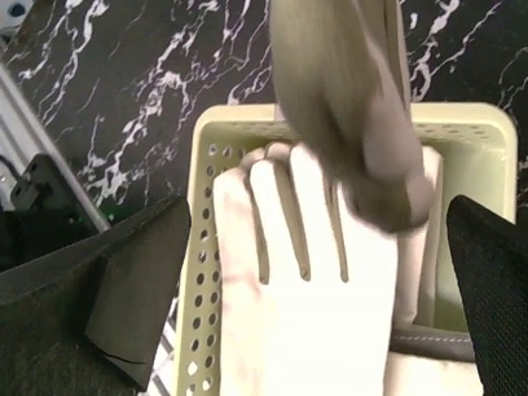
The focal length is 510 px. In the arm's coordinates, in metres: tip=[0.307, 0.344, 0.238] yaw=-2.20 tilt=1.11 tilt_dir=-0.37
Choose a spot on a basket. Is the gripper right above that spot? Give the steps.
Basket: pixel (474, 135)
Going straight down, the gripper lands at: (472, 222)
Gap right in the picture ≈ 0.015 m
Gap up in the picture ≈ 0.048 m
Picture right, in the arm's axes = (cos(yaw), sin(yaw)) = (cos(-2.20), sin(-2.20)) = (-0.589, -0.808)
Picture up, in the arm's axes = (-sin(yaw), cos(yaw)) = (0.808, -0.589)
Move = gap right × picture right + gap up × picture up = 0.015 × (-0.589, -0.808) + 0.048 × (0.808, -0.589) = (0.030, -0.040) m
New position = tip + move = (0.307, 0.344) + (0.030, -0.040) = (0.337, 0.304) m
Length of the move = √(0.030² + (-0.040)²) = 0.050 m
Lined up (within 0.02 m)? 0.050 ≥ 0.02, so no
